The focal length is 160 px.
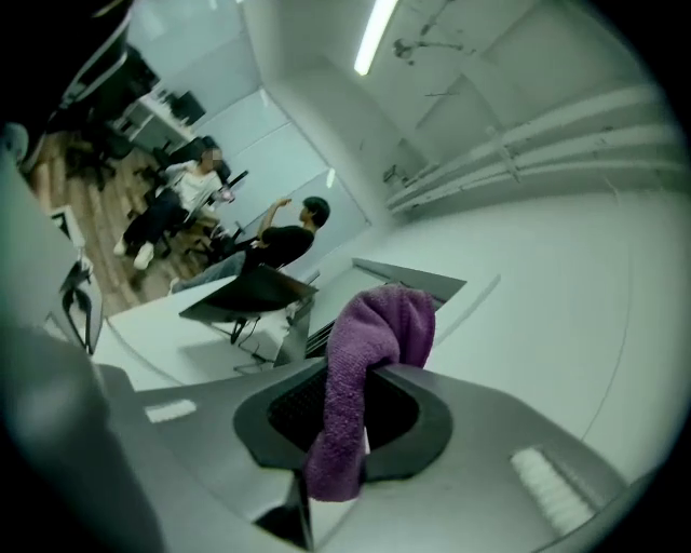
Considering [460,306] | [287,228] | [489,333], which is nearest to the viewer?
[489,333]

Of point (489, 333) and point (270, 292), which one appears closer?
point (489, 333)

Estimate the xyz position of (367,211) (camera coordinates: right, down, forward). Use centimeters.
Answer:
(41.8, -113.7, 274.9)

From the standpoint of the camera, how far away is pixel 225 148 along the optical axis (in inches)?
83.40

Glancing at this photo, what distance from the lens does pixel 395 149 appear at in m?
2.600

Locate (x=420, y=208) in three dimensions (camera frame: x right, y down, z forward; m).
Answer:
(1.402, -1.227, 2.722)

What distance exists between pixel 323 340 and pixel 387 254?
3.513 ft

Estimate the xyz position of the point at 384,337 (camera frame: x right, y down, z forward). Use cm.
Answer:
(2.5, 3.8, 9.7)

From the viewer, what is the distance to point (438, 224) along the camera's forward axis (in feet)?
5.276

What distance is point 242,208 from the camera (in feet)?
7.690

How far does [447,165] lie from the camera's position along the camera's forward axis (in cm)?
125.4

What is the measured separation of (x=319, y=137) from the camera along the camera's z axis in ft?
7.934

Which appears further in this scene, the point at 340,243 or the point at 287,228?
the point at 340,243

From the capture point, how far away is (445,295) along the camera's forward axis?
821mm

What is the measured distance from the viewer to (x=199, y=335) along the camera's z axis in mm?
522

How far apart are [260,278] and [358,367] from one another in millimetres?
429

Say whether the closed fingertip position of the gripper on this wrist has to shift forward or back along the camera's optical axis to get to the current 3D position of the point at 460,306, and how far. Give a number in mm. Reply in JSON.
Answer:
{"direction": "forward", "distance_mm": 427}

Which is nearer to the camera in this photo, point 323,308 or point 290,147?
point 323,308

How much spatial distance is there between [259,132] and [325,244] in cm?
244.2

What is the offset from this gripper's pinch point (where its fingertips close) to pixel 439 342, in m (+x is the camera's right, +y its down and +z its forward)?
(0.333, 0.174, 0.383)

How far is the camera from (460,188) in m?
1.293

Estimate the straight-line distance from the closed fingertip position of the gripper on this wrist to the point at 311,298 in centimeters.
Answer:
173.7

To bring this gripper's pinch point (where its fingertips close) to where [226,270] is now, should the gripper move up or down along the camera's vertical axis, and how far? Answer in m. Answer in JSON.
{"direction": "up", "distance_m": 0.095}

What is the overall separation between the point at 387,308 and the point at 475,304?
2.002 ft

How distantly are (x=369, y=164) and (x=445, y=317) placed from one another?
3020 millimetres

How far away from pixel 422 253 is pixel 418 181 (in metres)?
1.175

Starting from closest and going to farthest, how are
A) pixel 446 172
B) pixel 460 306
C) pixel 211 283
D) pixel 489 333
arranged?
pixel 489 333
pixel 460 306
pixel 211 283
pixel 446 172
